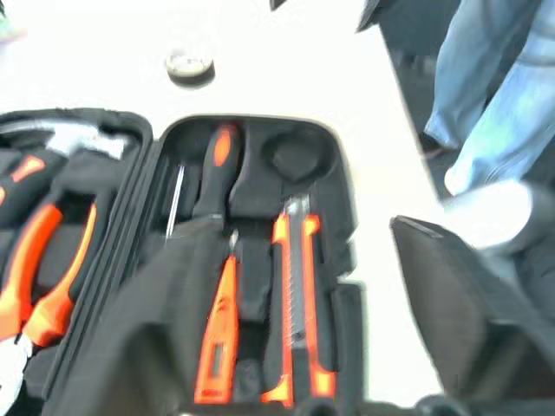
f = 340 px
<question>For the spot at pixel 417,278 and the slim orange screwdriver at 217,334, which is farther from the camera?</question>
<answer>The slim orange screwdriver at 217,334 is the farther one.</answer>
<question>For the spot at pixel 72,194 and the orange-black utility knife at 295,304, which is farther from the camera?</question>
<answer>The spot at pixel 72,194 is the farther one.</answer>
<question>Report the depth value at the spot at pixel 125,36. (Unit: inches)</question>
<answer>Somewhere near 15.3 in.</answer>
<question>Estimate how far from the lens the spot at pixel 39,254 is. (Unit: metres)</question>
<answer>It's 0.209 m away.</answer>
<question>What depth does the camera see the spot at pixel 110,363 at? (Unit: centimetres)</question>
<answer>Close to 6.1 cm.</answer>
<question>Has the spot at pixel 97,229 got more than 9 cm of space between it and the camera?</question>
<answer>yes</answer>
